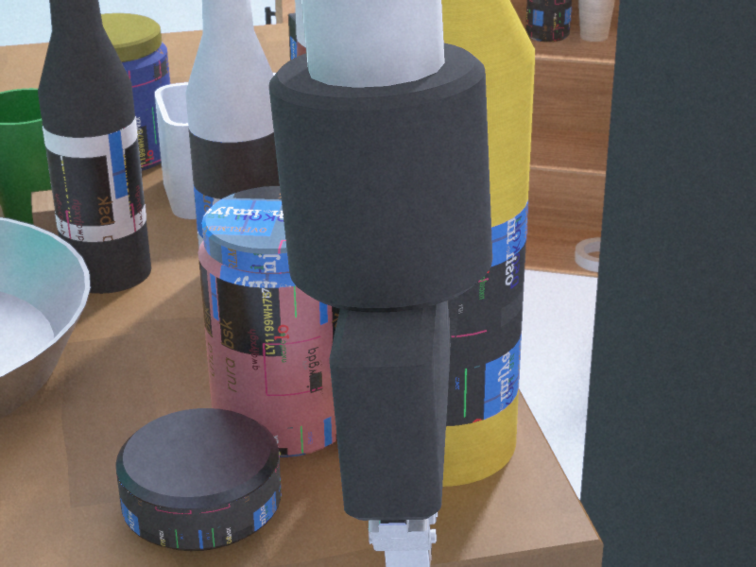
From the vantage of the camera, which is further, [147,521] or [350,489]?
[147,521]

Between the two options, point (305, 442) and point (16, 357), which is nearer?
point (305, 442)

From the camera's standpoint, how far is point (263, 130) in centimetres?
86.1

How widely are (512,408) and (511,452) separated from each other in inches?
1.21

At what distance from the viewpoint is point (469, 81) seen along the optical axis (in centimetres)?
41.0

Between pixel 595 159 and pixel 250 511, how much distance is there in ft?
7.166

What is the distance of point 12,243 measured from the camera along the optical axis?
3.006 ft

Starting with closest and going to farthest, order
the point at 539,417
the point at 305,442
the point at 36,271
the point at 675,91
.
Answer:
1. the point at 305,442
2. the point at 36,271
3. the point at 675,91
4. the point at 539,417

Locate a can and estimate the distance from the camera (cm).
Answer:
(198, 479), 68.8 cm

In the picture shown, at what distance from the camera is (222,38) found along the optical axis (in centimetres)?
83.7

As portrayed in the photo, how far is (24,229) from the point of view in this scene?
35.94 inches

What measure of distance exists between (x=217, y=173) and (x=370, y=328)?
469mm

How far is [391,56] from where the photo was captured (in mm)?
403

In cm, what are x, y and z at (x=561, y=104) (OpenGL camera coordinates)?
(39.1, 38.1, -288.6)

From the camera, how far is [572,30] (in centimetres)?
276.6

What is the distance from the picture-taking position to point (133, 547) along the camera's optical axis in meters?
0.696

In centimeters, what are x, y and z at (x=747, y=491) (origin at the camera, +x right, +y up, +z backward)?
(35.5, -20.0, -130.2)

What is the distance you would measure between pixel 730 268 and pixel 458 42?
73.1 centimetres
